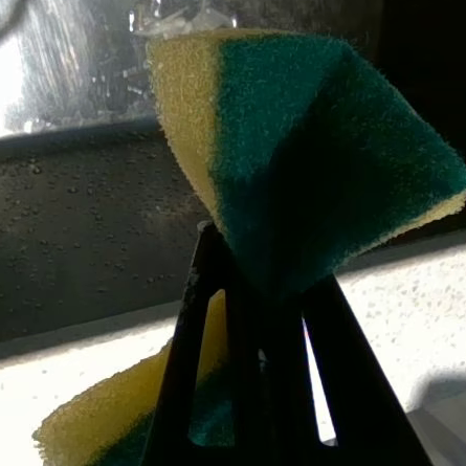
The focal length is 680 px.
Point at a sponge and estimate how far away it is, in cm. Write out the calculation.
Pixel: (306, 142)
Opposite edges: (253, 30), (368, 250)
Span in pixels = √((368 - 253)² + (250 - 30)²) = 248 px
True span ≈ 3.9 cm
Depth = focal length × true span / span in pixels = 680 × 3.9 / 248 = 10.7 cm
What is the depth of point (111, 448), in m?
0.12
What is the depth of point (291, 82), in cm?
10.5
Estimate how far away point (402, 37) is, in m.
0.54
